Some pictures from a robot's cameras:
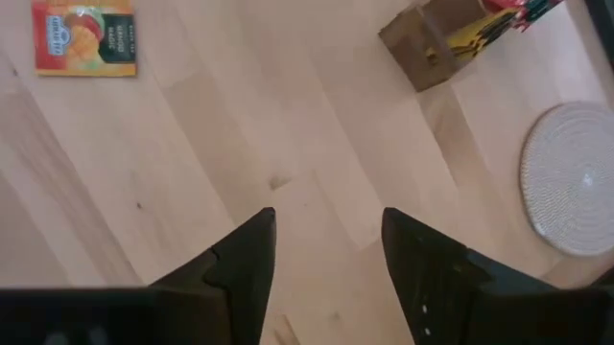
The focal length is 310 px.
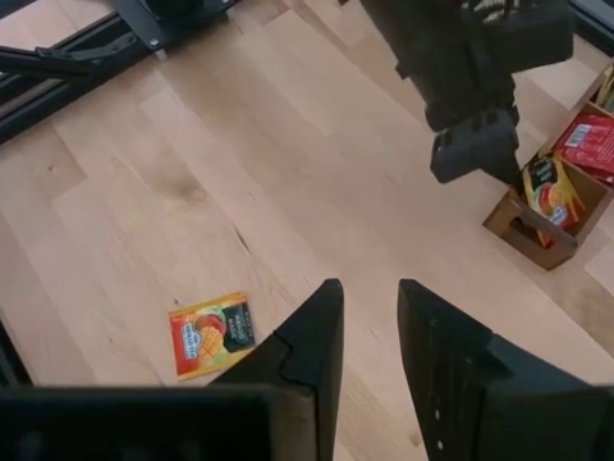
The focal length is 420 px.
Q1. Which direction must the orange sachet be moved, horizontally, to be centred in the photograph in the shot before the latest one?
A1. right

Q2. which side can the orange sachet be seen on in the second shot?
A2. left

